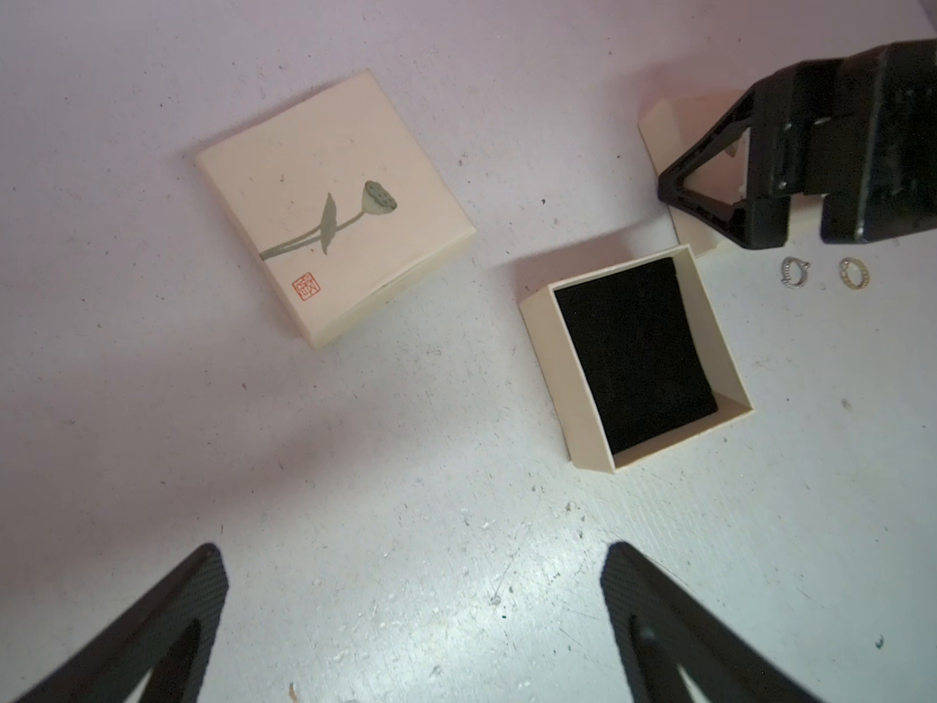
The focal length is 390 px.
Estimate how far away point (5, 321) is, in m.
0.17
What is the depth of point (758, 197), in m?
0.17
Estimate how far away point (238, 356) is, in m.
0.18
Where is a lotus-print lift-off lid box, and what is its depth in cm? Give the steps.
Location: (346, 213)
Edge pixels: (254, 254), (420, 148)
Apparent size = √((420 - 254)² + (254 - 148)²) = 197 px
Actual size ≈ 8.5 cm
Depth = focal length × actual size / apparent size = 390 × 8.5 / 197 = 16.8 cm
